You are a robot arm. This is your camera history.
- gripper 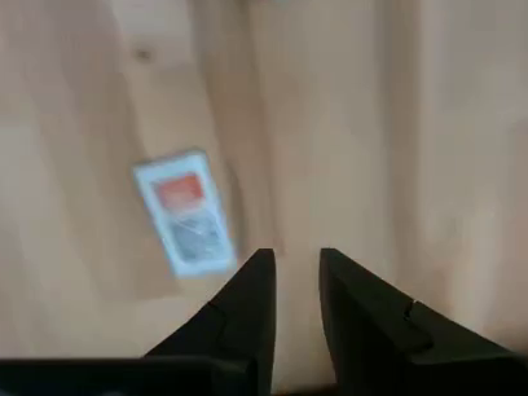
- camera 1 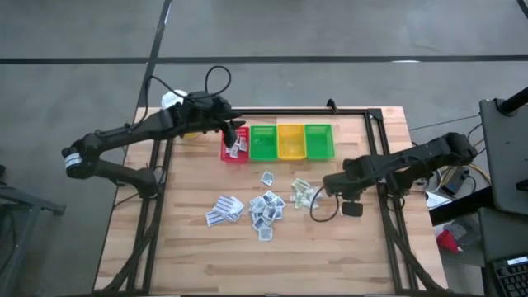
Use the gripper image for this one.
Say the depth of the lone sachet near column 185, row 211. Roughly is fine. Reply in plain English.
The lone sachet near column 185, row 211 lies at roughly 8in from the camera.
